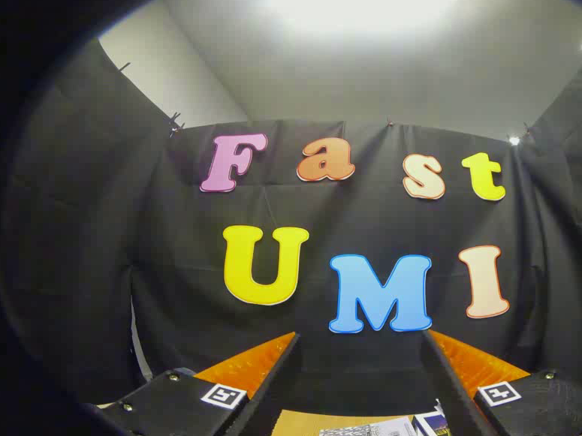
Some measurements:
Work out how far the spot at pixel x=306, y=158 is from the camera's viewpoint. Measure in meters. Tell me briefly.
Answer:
1.10 metres.
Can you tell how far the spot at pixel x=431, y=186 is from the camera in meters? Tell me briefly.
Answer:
Roughly 0.91 metres from the viewpoint.
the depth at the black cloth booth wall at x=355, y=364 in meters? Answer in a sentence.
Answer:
The black cloth booth wall at x=355, y=364 sits about 0.67 metres away.
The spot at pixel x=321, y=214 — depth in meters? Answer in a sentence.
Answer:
The spot at pixel x=321, y=214 sits about 0.94 metres away.
